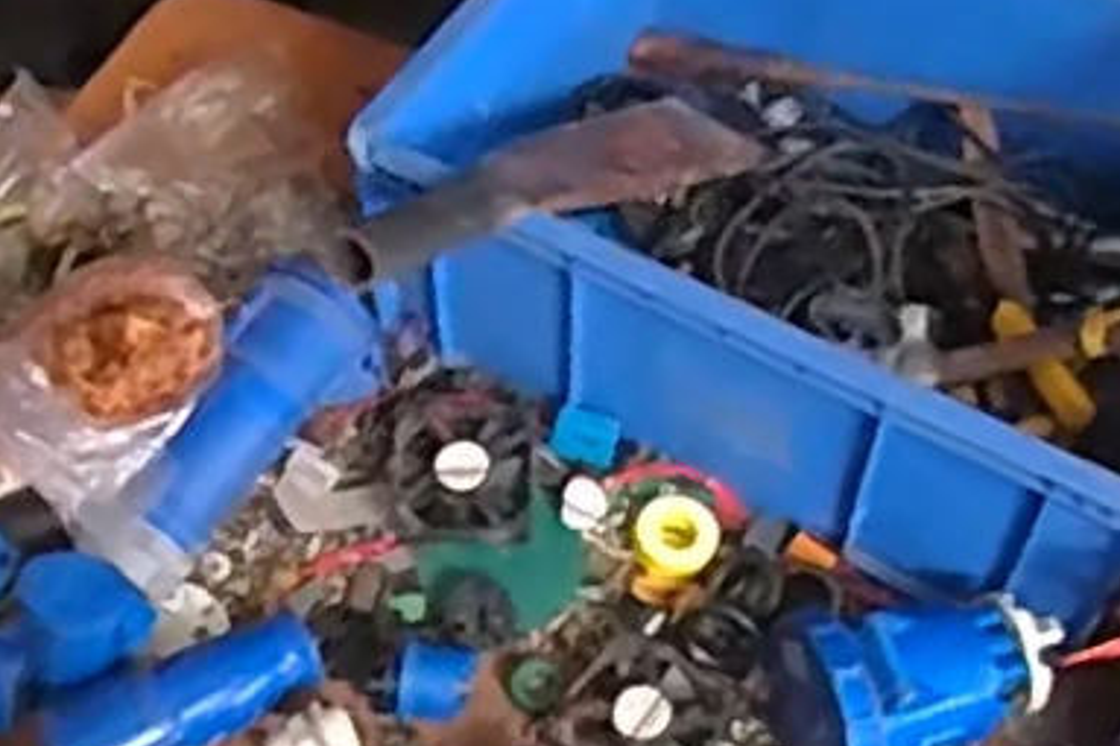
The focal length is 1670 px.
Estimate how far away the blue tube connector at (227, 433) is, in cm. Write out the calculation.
Edges: (356, 287), (125, 577)
True size ≈ 20.9 cm
Size in pixels = √((356 - 125)² + (577 - 287)²) = 371 px
Depth = focal length · true size / size in pixels = 1670 · 20.9 / 371 = 94.1 cm
